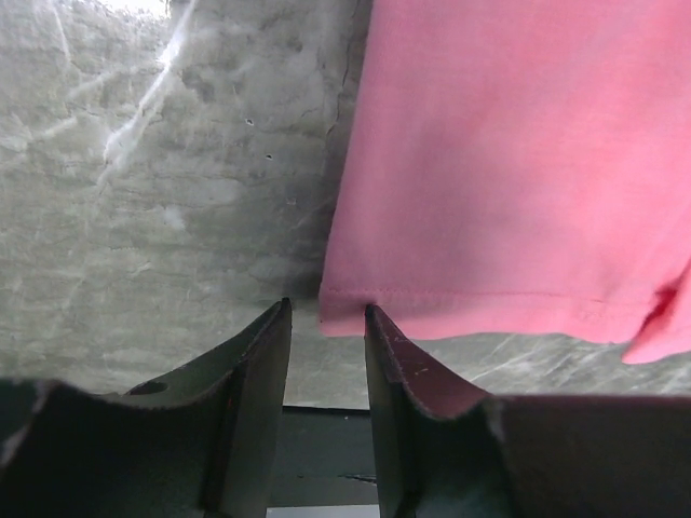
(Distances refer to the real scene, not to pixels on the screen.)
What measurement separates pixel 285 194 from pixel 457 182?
0.050 meters

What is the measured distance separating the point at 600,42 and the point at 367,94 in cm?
5.8

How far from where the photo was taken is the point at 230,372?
0.084 m

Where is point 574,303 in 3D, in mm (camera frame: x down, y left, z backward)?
(16, -88, -161)

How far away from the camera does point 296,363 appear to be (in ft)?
0.595

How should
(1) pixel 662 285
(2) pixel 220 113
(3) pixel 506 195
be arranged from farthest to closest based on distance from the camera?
1. (1) pixel 662 285
2. (3) pixel 506 195
3. (2) pixel 220 113

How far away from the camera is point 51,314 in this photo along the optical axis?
14.4 cm

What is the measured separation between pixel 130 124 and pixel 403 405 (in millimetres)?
91

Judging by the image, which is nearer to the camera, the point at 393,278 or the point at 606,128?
the point at 606,128

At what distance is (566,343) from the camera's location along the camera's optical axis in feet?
0.644

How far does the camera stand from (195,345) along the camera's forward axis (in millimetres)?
166

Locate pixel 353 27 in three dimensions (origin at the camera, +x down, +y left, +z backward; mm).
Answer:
(-52, -2, -94)

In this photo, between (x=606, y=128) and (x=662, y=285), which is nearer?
(x=606, y=128)

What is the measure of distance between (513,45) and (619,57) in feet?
0.097

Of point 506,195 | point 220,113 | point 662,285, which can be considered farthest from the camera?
point 662,285

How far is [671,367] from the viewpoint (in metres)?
0.226

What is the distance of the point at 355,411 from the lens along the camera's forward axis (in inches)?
8.55

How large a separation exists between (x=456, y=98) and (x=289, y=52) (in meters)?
0.043

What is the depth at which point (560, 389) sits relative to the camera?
228 millimetres

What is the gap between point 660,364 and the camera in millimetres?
222

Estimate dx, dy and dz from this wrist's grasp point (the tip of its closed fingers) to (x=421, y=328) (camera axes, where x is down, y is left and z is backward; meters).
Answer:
(0.008, -0.036, -0.013)

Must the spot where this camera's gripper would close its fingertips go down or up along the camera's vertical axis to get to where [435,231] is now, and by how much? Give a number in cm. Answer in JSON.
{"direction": "up", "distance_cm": 2.7}

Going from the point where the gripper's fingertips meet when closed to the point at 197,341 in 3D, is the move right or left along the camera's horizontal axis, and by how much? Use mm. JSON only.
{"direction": "left", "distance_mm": 51}

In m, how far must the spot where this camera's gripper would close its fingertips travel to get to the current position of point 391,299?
0.023

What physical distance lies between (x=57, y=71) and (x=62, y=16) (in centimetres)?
1.2

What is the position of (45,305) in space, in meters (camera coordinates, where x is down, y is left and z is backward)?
(0.015, 0.101, -0.141)
